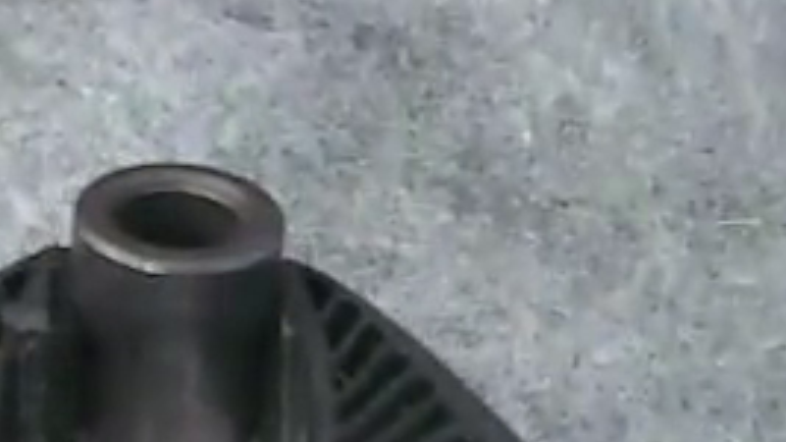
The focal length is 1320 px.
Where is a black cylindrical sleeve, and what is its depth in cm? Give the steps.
Position in the image: (169, 408)
Endpoints: (81, 373), (279, 381)
Size in pixels = sqrt((279 - 81)^2 + (381 - 373)^2) = 198 px
Real size ≈ 1.8 cm
Depth = focal length * real size / size in pixels = 1320 * 1.8 / 198 = 12.0 cm
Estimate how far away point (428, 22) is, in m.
0.174
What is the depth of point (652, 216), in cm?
17.2
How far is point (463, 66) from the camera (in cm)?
17.3
